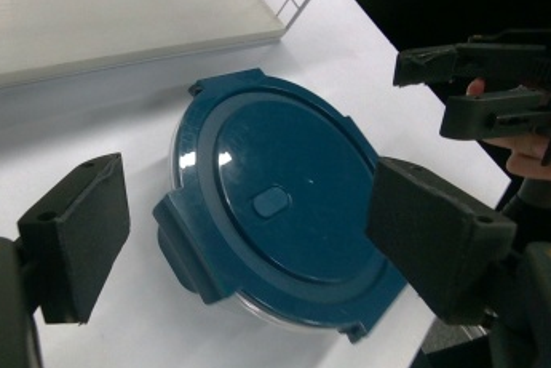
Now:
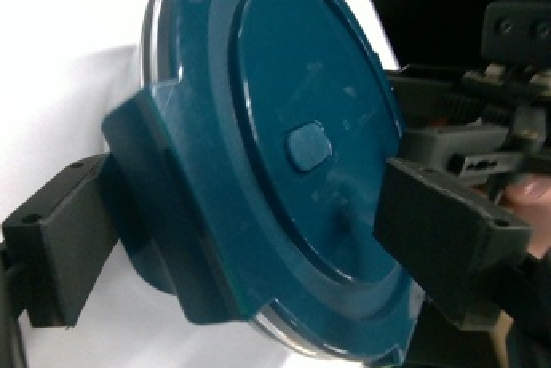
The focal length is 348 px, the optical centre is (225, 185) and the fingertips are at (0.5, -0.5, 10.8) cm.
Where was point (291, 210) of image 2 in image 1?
[257, 241]
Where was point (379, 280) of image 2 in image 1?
[349, 282]
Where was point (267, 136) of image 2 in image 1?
[237, 202]
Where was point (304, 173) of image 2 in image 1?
[266, 218]
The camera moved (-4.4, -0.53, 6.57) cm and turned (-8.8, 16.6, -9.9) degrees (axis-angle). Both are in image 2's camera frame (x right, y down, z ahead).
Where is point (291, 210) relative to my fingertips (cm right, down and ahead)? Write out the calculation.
Match in image 1: (257, 241)
Lens distortion: small
Corrected for the turn = (257, 241) rotated by (8.8, -16.6, 9.9) degrees = (150, 183)
Parallax in x = 150 - 291 = -141 px
Pixels from centre = 150 - 225 = -75 px
Depth = (focal length * move right - pixels from centre * move ahead) / parallax = (348 * (-4.4) - (-75) * 6.57) / (-141) = (-1531.2 - (-492.75)) / (-141) = -1038.45 / (-141) = 7.4 cm
Right of the camera = (x - centre x) * depth / focal length = (291 - 225) * 7.4 / 348 = 1.4 cm
Down from the camera = (y - centre y) * depth / focal length = (210 - 185) * 7.4 / 348 = 0.5 cm
Offset = (right, down, depth) - fingertips = (1.4, 0.5, 7.4) - (0.5, -0.5, 10.8) = (0.9, 1.0, -3.4) cm
Between the fingers? maybe
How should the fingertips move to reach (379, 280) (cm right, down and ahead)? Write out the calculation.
Match in image 1: (349, 282)
Lens distortion: small
Corrected for the turn = (349, 282) rotated by (8.8, -16.6, 9.9) degrees = (229, 233)
Parallax in x = 229 - 379 = -150 px
Pixels from centre = 229 - 225 = 4 px
Depth = (focal length * move right - pixels from centre * move ahead) / parallax = (348 * (-4.4) - 4 * 6.57) / (-150) = (-1531.2 - 26.28) / (-150) = -1557.48 / (-150) = 10.4 cm
Right of the camera = (x - centre x) * depth / focal length = (379 - 225) * 10.4 / 348 = 4.6 cm
Down from the camera = (y - centre y) * depth / focal length = (280 - 185) * 10.4 / 348 = 2.8 cm
Offset = (right, down, depth) - fingertips = (4.6, 2.8, 10.4) - (0.5, -0.5, 10.8) = (4.1, 3.3, -0.4) cm
Between the fingers? no
